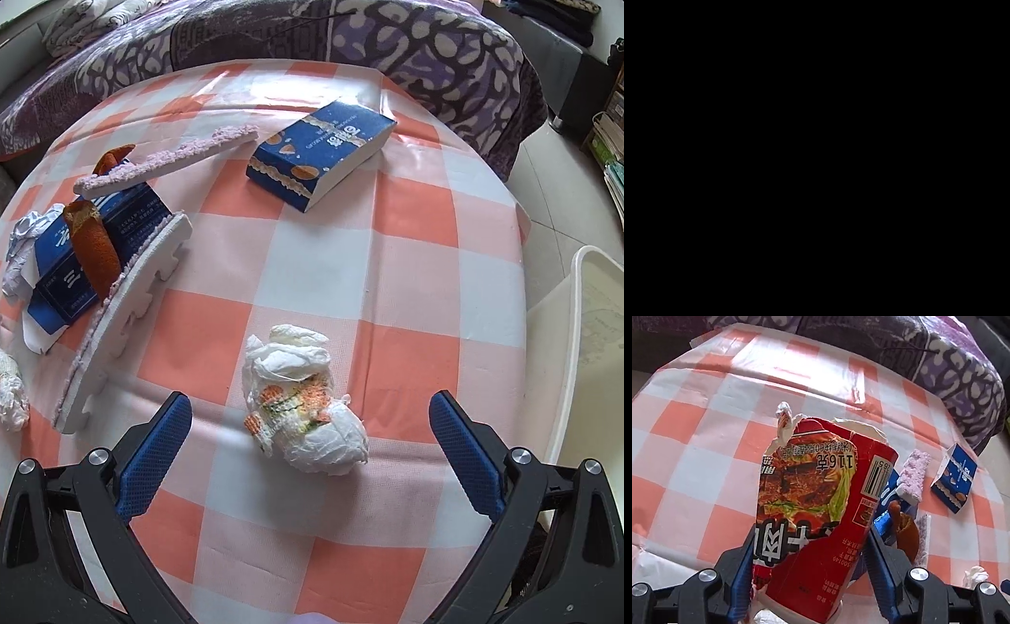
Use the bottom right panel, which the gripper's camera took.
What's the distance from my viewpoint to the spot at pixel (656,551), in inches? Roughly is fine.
7 inches
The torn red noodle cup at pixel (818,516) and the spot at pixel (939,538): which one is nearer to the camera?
the torn red noodle cup at pixel (818,516)
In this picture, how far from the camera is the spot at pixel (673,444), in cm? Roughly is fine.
23 centimeters
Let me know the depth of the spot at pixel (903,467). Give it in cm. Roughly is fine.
30 centimeters
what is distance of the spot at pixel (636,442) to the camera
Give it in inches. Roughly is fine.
8 inches
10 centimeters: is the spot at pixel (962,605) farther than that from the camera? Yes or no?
no
